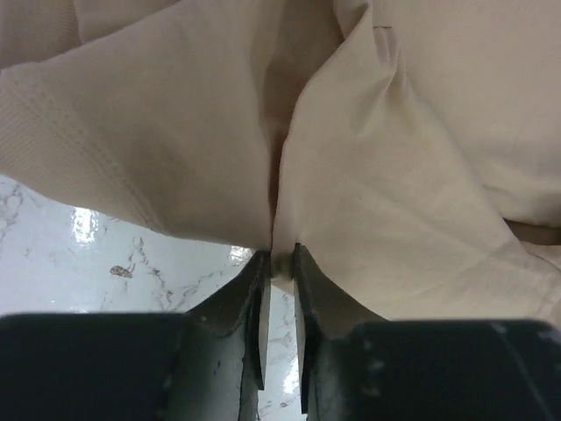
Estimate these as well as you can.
Q: If you measured straight from point (18, 131) to the cloth @ (174, 149) with a ruler, what would you get (centimetres)?
A: Looks like 4.8 cm.
Q: Point (490, 235) farther than point (18, 131) by (centimetres)?
A: Point (490, 235) sits 8.4 cm further back.
Q: I'd like the distance from the camera to the cloth @ (174, 149). In centimetres, please.
A: It's about 13.1 cm away.
Q: Point (447, 400) — depth (centimetres)?
A: It's about 3.0 cm away.
Q: I want to know how far point (159, 158) is from the camera. In centimetres, please.
A: Somewhere near 12.8 cm.
Q: does the camera sit more than 31 cm from point (278, 196)
(Y/N)
A: N
Q: whether point (292, 125) is farther from the viewer than point (508, 159)
(Y/N)
A: N
Q: Distance of point (292, 125) relative to point (490, 235) (centimetres)?
A: ~13.2 cm
